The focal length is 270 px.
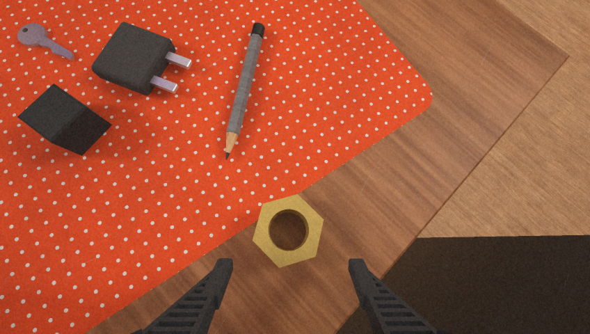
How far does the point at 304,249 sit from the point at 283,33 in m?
0.171

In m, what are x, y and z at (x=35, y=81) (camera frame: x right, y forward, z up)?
(-0.192, 0.202, 0.064)

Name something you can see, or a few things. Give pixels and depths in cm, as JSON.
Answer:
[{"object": "plug", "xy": [138, 60], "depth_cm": 19.4}, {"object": "nut", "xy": [312, 230], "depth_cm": 16.4}, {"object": "key", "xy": [40, 38], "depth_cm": 20.8}, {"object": "block", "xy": [65, 120], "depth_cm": 16.5}, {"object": "pencil", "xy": [244, 86], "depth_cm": 19.9}]

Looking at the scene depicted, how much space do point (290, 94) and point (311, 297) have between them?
144 millimetres

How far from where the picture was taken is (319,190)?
0.628 feet

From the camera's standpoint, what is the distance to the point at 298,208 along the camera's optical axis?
167 millimetres

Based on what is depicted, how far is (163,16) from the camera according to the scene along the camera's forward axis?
222 mm

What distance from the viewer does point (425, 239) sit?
0.758m

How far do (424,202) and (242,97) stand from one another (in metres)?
0.150

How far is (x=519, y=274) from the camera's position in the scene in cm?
39.9

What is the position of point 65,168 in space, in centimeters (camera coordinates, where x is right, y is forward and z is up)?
(-15.7, 18.7, -0.1)

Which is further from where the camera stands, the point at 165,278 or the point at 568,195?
the point at 568,195

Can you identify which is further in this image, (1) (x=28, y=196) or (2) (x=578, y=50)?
(2) (x=578, y=50)

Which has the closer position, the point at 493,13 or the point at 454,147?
the point at 454,147

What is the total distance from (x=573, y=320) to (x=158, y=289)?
41.2 cm

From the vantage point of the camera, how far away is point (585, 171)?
3.998 feet

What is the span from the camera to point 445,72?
22.2 centimetres

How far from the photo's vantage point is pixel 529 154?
1.227 m
